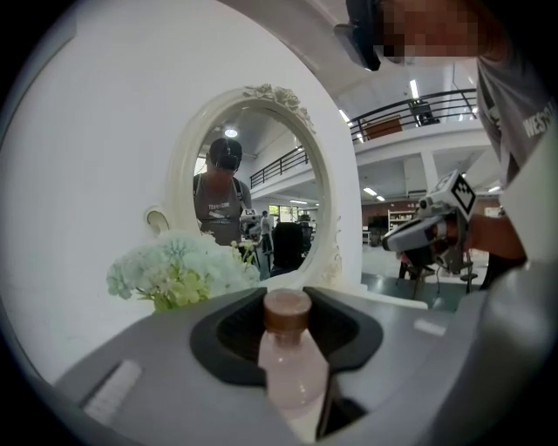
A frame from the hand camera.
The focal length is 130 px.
the surface at (371, 132) distance to camera - 230.2 centimeters
true distance the brown cap seen at (288, 312) to the surface at (397, 233) - 20.1 centimeters
Distance (the surface at (371, 132), the surface at (195, 158)) - 362.7 centimeters
